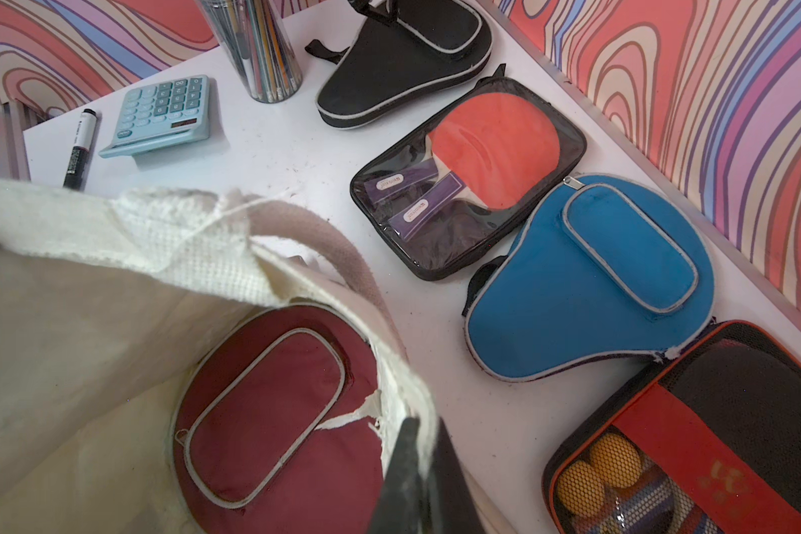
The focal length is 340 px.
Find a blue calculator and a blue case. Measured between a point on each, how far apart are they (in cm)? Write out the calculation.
Blue calculator: pixel (163, 117), depth ≈ 46.1 cm
Blue case: pixel (602, 285), depth ≈ 36.3 cm
Gap in the image plane ≈ 58.3 cm
Depth gap = 46.1 - 36.3 = 9.8 cm
Distance = √(gap in the image plane² + depth gap²) = √(58.3² + 9.8²) = 59.1 cm
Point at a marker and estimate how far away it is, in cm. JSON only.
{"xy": [86, 123], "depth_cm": 47.2}
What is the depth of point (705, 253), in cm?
37.3
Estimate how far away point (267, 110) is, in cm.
49.6
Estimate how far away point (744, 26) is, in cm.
33.5
